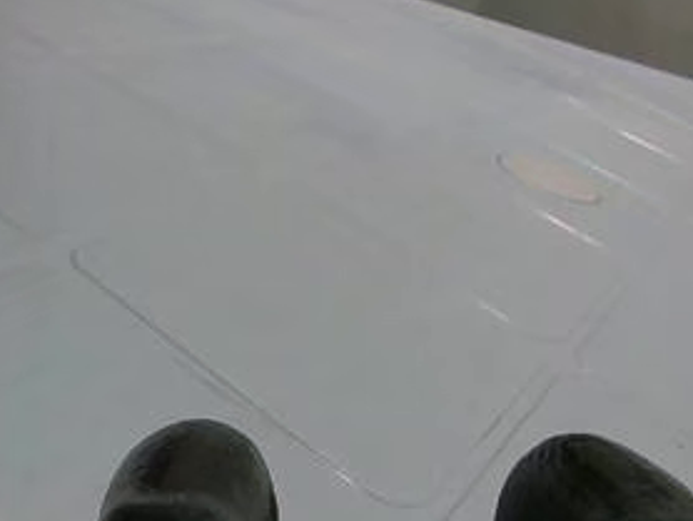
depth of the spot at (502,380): 261 mm
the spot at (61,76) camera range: 371 mm
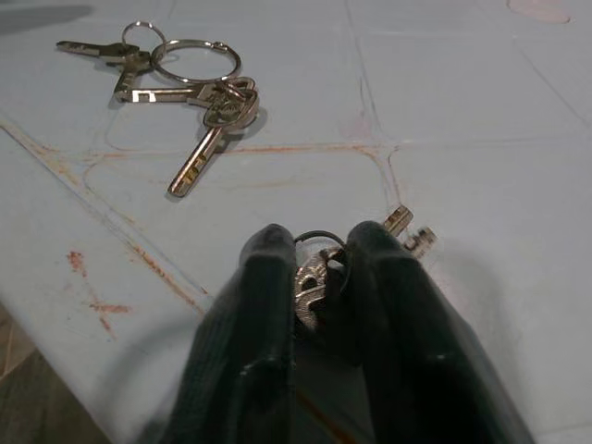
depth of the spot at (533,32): 252 mm
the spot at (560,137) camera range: 168 mm
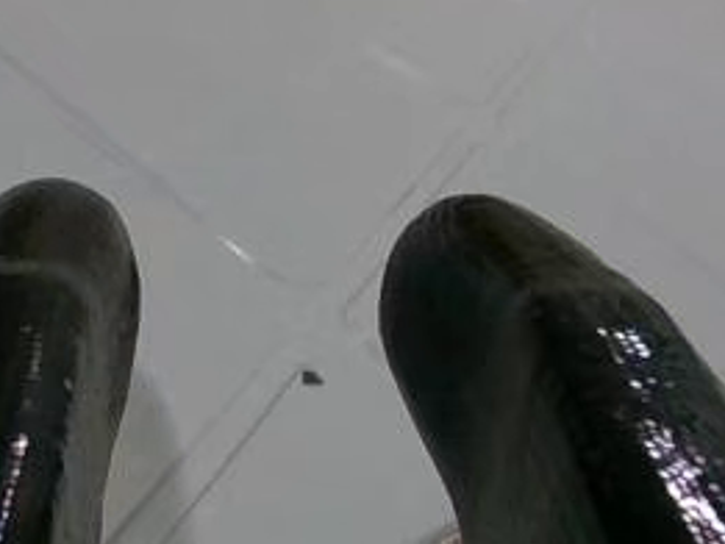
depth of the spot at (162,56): 248 mm
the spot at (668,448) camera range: 70 mm
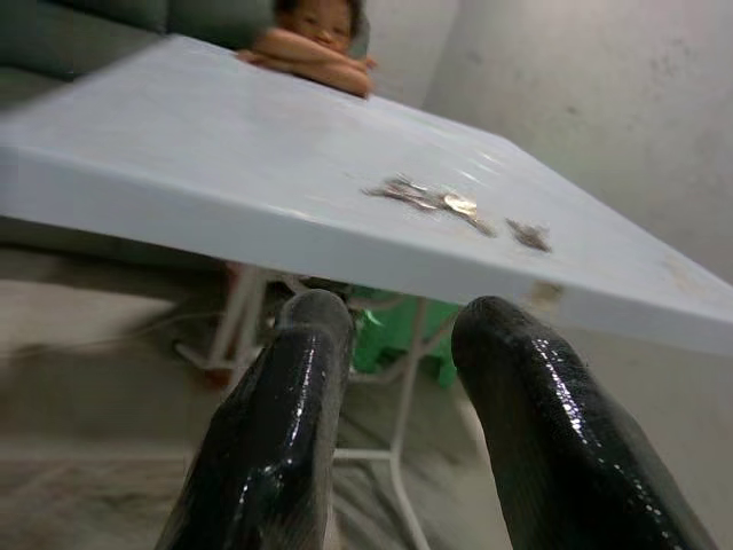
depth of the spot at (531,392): 67 mm
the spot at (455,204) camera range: 444 mm
